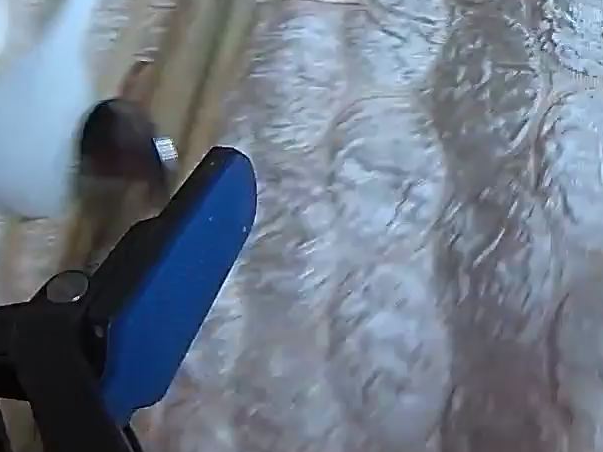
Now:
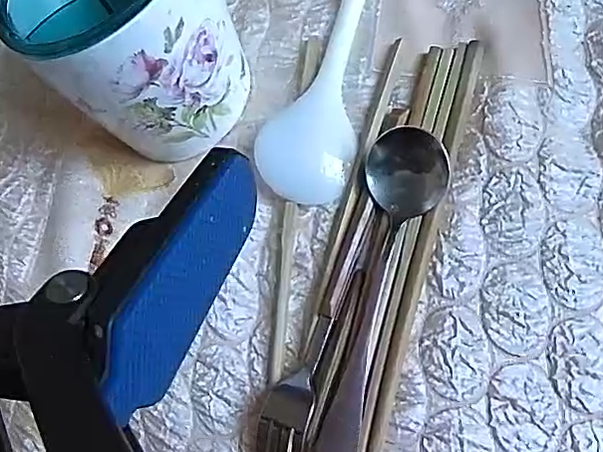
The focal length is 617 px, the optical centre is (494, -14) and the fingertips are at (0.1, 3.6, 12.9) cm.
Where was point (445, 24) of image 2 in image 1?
out of view
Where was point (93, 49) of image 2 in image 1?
out of view
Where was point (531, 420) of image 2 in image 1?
out of view
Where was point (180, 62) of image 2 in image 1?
out of view
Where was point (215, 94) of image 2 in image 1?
out of view
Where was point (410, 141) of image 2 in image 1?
[101, 126]
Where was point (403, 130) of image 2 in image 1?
[103, 106]
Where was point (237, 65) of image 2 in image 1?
out of view
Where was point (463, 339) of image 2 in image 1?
out of view
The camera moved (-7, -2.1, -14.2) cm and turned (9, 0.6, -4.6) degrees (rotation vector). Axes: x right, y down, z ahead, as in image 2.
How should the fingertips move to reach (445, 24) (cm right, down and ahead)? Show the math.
Same point in image 1: out of view, so can't triangulate
Depth by eye ≈ 34.8 cm
Right of the camera = (x − centre x) × depth ÷ focal length = (445 − 494) × 34.8 ÷ 617 = -2.8 cm
Down from the camera = (y − centre y) × depth ÷ focal length = (24 − (-14)) × 34.8 ÷ 617 = 2.1 cm
From the fingertips = (right, down, depth) − fingertips = (-2.8, 2.1, 34.8) − (0.1, 3.6, 12.9) = (-2.9, -1.5, 21.9) cm
Would closing now pinch that exact spot? no
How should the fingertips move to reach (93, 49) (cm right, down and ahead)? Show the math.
Same point in image 1: out of view, so can't triangulate
Depth by eye ≈ 21.8 cm
Right of the camera ≈ -16.9 cm
Down from the camera ≈ 2.6 cm
From the fingertips = (right, down, depth) − fingertips = (-16.9, 2.6, 21.8) − (0.1, 3.6, 12.9) = (-17.0, -1.0, 8.9) cm
Would closing now pinch that exact spot? no
